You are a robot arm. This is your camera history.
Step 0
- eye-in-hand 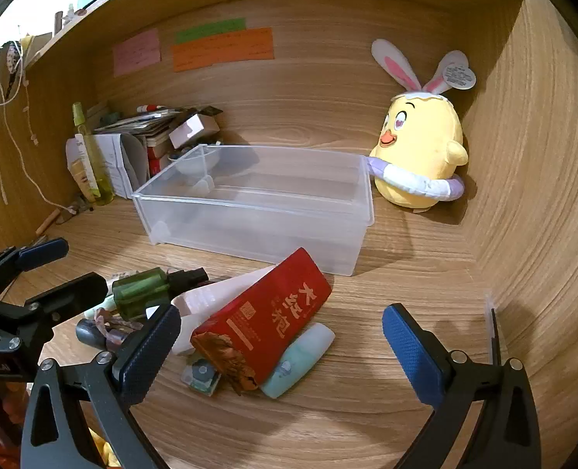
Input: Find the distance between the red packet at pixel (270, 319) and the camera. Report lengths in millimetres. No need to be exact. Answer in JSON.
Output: {"value_mm": 163}
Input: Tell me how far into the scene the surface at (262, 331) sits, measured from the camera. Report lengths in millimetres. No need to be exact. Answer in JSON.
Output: {"value_mm": 155}
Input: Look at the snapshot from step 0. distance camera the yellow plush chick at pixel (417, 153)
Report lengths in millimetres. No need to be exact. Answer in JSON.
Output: {"value_mm": 257}
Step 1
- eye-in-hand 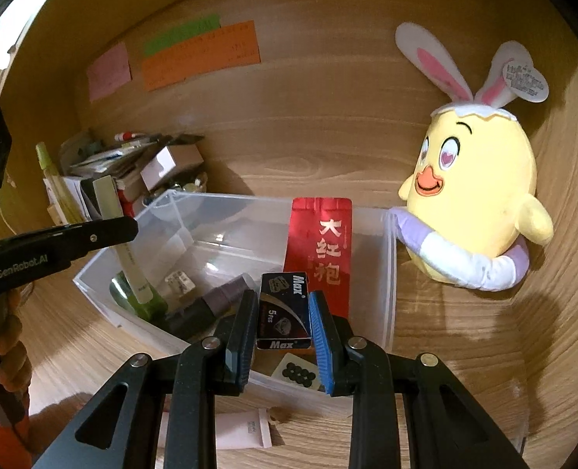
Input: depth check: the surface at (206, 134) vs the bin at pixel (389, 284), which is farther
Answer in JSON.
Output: {"value": "surface at (206, 134)"}
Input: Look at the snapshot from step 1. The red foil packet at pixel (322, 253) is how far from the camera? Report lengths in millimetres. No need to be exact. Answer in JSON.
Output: {"value_mm": 194}
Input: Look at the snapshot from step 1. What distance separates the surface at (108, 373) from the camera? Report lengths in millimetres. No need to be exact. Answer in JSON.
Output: {"value_mm": 155}
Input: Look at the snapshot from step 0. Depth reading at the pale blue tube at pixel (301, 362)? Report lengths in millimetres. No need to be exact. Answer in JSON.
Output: {"value_mm": 157}
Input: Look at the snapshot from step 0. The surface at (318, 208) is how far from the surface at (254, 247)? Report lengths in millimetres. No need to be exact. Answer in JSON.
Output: {"value_mm": 128}
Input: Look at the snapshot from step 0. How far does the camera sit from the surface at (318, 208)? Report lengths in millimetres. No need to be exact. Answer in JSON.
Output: {"value_mm": 334}
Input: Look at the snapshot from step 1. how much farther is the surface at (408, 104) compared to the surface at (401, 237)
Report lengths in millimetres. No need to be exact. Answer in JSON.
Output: {"value_mm": 47}
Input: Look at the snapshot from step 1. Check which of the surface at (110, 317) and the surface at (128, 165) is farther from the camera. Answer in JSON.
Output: {"value": "surface at (128, 165)"}
